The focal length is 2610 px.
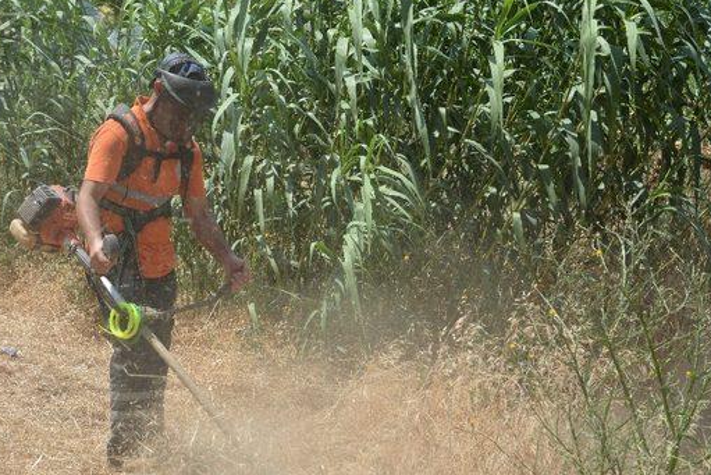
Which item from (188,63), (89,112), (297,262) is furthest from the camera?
(89,112)

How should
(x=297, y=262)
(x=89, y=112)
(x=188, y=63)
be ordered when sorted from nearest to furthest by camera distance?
1. (x=188, y=63)
2. (x=297, y=262)
3. (x=89, y=112)

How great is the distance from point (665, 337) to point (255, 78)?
2.49m

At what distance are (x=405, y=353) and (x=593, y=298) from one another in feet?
4.52

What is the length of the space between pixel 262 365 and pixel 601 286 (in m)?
4.78

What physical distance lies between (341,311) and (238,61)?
1302 mm

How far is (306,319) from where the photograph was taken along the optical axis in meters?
12.9

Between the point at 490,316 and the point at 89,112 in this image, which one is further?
the point at 89,112

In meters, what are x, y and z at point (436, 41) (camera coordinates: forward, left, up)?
(11.99, -0.37, 0.90)

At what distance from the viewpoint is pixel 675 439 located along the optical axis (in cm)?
794

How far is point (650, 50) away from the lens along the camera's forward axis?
11487 mm

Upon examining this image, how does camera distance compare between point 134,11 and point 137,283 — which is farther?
point 134,11

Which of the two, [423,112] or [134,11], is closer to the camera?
[423,112]

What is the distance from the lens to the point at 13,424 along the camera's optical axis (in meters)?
12.0

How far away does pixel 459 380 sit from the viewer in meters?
10.8

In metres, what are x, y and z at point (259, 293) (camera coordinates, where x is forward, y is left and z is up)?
(13.28, 0.49, -0.28)

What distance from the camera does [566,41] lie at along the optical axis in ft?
37.2

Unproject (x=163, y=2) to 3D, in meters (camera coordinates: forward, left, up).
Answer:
(14.03, 1.03, 1.26)

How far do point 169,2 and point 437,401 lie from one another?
396cm

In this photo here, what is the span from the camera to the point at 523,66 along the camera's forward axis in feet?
38.7

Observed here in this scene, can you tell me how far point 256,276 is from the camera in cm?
1328

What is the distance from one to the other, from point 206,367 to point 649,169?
2.63 metres

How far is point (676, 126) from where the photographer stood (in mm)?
11094
